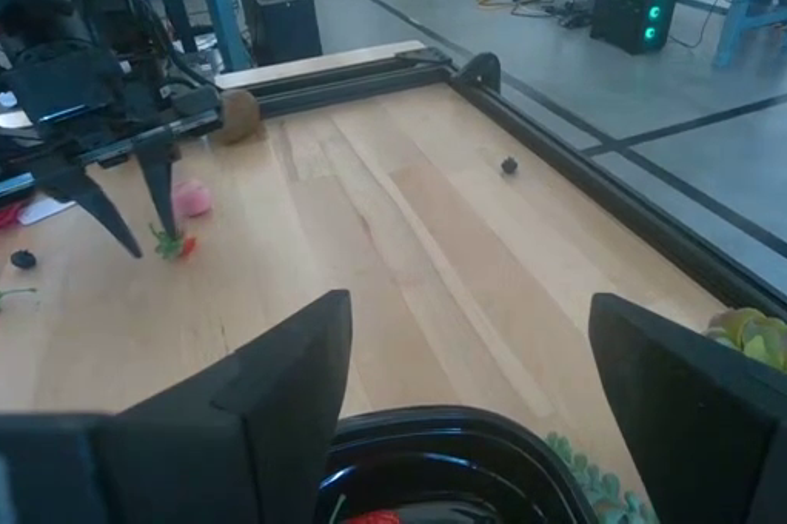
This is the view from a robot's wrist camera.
Operator: Tell me whether the jaws would still fall short of the dark berry at x=25, y=261 once pushed 0.2 meters along their axis. Return JSON.
Robot: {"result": true}
Operator: Gripper needs to go left or right to reach the dark berry at x=25, y=261? Return JSON.
Robot: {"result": "left"}
